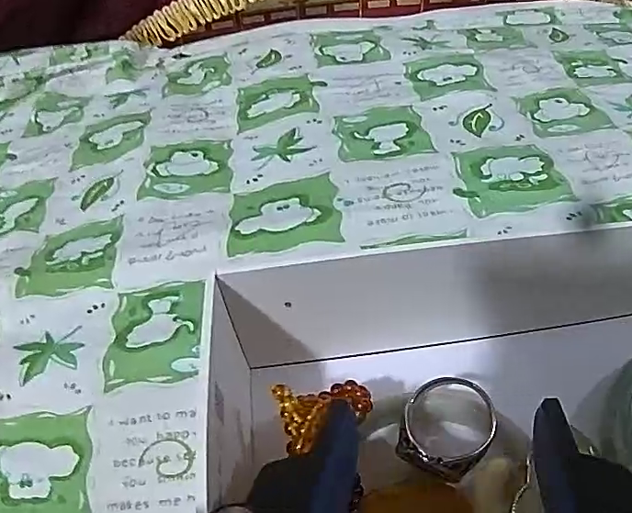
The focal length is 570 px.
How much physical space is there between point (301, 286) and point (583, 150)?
162mm

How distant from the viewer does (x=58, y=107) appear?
12.90 inches

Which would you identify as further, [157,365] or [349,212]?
[349,212]

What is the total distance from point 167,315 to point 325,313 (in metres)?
0.067

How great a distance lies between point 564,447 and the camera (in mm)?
92

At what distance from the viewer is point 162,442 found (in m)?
0.162

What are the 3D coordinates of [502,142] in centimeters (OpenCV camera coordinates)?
(8.6, -5.4, 25.0)

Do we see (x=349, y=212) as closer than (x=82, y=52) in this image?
Yes

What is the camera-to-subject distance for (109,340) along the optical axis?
0.191m

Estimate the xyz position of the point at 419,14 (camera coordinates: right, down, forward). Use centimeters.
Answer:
(6.6, -17.2, 36.9)

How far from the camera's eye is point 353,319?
0.533ft

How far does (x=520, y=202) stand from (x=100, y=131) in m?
0.227

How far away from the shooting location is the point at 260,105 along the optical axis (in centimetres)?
29.3

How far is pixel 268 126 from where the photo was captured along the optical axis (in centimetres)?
27.8

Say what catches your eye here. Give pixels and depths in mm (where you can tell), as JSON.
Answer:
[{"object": "silver ring", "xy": [450, 429]}, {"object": "white open box", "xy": [491, 283], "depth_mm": 155}]

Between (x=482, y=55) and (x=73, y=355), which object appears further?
(x=482, y=55)

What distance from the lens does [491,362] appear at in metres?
0.167

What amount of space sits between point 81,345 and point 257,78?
18.6cm
